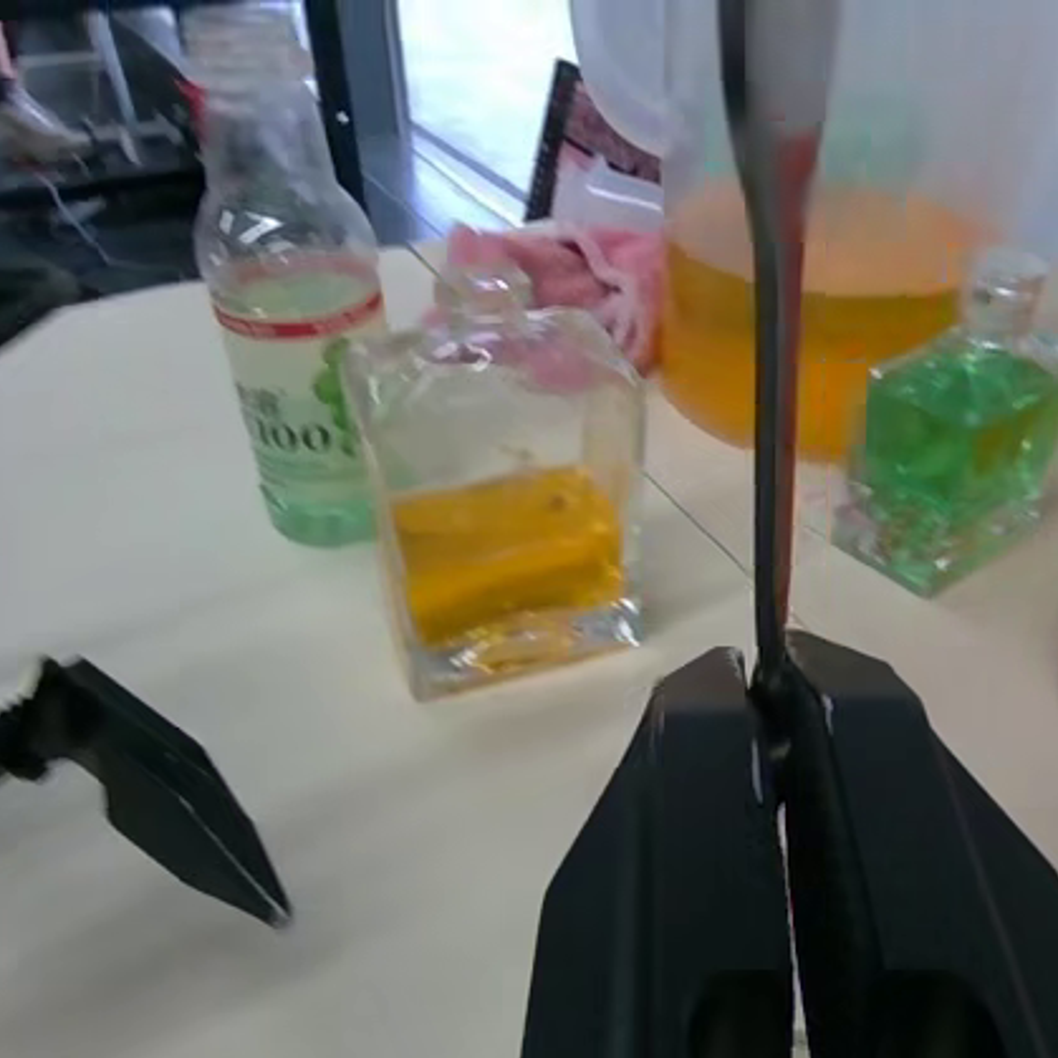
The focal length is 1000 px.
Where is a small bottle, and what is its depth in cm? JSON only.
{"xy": [963, 417], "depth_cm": 39.0}
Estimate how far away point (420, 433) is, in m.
0.32
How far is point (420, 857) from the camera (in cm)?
31.2
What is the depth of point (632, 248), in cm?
59.0
